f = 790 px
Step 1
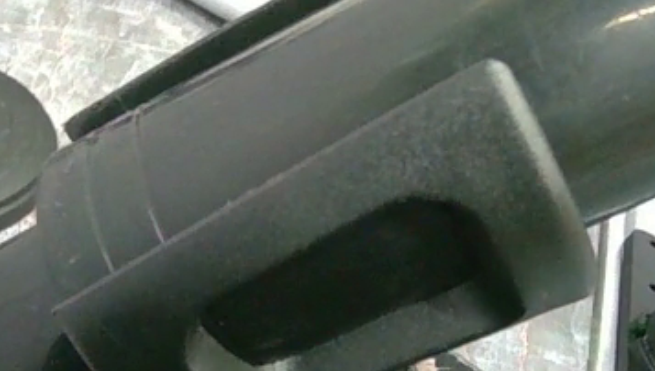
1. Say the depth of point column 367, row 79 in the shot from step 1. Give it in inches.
2.9
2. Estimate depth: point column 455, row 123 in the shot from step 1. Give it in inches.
2.6
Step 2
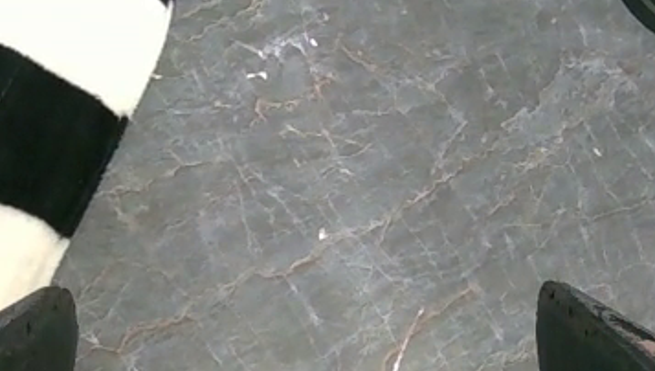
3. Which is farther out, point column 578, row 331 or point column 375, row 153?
point column 375, row 153
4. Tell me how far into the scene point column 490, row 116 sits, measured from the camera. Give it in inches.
15.6
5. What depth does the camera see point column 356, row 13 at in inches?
14.9
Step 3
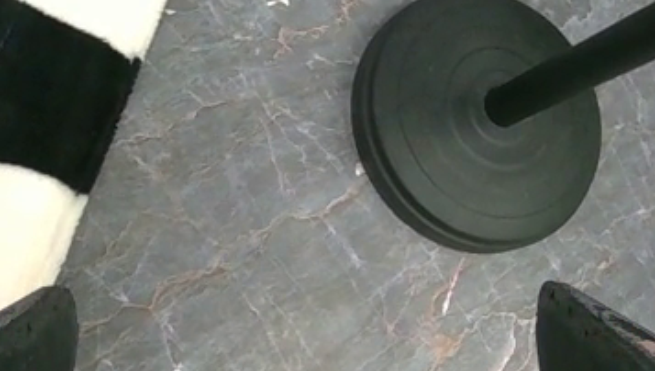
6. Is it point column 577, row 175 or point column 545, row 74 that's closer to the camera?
point column 545, row 74
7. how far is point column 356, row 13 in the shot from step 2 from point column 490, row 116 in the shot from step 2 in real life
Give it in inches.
3.3
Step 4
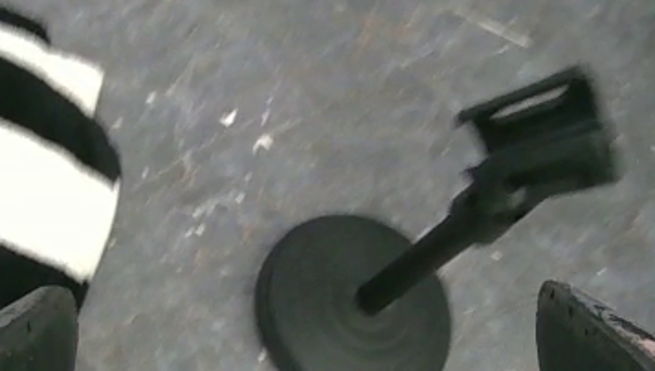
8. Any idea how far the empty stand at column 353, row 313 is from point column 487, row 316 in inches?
3.9
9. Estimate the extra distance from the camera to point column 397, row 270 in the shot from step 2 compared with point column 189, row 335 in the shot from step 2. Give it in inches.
1.8
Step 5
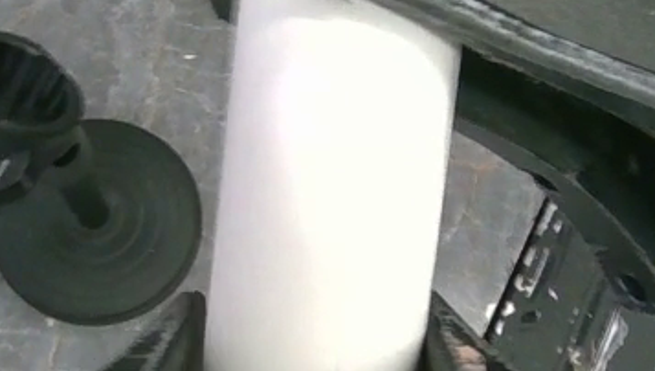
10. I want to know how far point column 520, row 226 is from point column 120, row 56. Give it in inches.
10.0
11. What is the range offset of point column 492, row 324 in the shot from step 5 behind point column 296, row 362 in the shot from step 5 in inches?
13.6
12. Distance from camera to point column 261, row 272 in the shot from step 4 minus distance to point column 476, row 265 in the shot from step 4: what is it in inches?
-2.5
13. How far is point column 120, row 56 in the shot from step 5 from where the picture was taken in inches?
18.1
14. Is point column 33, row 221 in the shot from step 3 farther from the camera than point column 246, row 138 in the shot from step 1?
yep
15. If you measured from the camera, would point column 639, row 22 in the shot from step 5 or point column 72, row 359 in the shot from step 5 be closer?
point column 639, row 22 in the shot from step 5
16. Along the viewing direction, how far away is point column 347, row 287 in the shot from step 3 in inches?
12.1
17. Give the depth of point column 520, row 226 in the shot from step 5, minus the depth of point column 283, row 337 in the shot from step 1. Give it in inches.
15.3
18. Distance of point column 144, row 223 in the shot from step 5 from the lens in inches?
16.5
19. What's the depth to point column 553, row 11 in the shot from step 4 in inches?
24.6
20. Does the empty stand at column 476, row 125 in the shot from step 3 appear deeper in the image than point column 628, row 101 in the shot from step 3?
nope
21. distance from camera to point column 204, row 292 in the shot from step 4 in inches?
16.1
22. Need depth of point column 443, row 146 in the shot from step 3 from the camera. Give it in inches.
12.4
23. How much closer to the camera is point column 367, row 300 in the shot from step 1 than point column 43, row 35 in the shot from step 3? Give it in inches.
7.1
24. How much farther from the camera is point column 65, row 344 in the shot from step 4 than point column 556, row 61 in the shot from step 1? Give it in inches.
2.8
